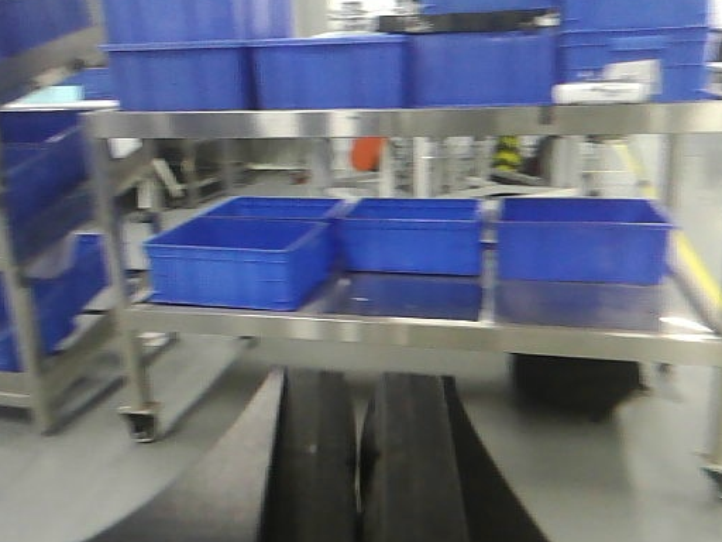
Question: Compared with the spot at pixel 76,405, is the spot at pixel 557,72 farther from the camera? (yes/no)
Answer: no

Question: Please tell me the depth of the spot at pixel 167,373 as seen from the camera. Report lengths in meters.
Answer: 2.2

Question: How far away does the spot at pixel 512,51 sit from the point where this was shot? Report lengths in meters.
Answer: 1.5

Question: How far back from the lens is the spot at pixel 133,390? Report lengths in meters.
Answer: 1.8

